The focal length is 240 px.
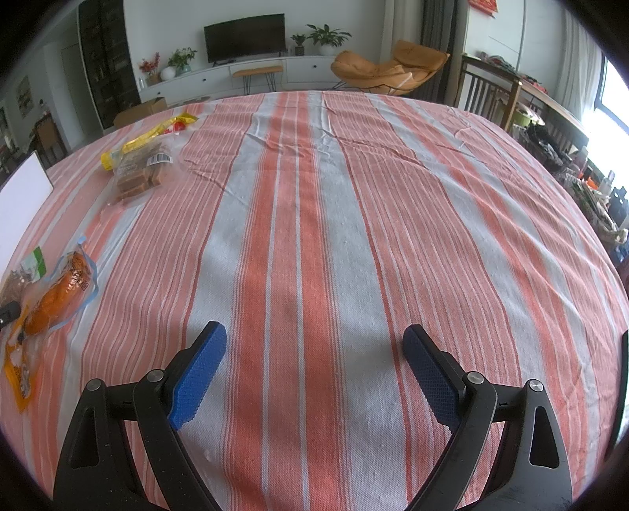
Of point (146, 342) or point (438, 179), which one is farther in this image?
point (438, 179)

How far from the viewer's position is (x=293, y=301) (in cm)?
13.5

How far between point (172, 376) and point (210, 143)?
27.5 cm

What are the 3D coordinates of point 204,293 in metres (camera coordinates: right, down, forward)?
(-0.065, 0.018, 0.137)

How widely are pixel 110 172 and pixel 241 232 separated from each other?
0.270 m

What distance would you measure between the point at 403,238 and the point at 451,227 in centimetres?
5.0

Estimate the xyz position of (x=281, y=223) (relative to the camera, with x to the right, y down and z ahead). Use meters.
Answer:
(-0.021, -0.028, 0.171)

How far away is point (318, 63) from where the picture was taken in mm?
1776

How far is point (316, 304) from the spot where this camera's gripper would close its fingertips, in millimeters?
15

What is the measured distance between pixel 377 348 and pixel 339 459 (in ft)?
0.199

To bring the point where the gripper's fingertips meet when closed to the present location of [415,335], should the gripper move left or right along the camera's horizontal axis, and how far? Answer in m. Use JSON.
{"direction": "right", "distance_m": 0.047}

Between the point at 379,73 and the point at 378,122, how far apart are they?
5.004ft

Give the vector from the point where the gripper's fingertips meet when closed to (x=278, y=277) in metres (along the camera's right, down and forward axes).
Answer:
(-0.020, -0.028, 0.015)

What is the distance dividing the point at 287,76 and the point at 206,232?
248.9 cm

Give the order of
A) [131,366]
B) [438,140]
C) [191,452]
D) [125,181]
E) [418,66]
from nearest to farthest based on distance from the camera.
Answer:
[191,452], [131,366], [125,181], [438,140], [418,66]

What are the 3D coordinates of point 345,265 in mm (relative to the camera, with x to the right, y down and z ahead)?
(21, 1, 150)

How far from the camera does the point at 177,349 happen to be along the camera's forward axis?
0.115 meters

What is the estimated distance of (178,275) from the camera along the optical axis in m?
0.144

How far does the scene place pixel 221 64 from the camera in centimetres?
178.5

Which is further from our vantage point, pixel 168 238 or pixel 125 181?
pixel 125 181

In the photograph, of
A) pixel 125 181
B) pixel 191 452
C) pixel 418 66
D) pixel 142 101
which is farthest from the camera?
pixel 142 101

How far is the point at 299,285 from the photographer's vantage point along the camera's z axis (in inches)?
5.57

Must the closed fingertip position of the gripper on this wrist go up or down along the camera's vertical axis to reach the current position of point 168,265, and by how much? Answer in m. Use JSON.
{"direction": "up", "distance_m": 0.035}

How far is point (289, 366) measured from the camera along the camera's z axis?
0.372 feet

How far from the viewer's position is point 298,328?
12.6 cm

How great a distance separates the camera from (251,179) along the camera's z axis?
205 millimetres

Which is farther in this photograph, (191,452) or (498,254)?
(498,254)
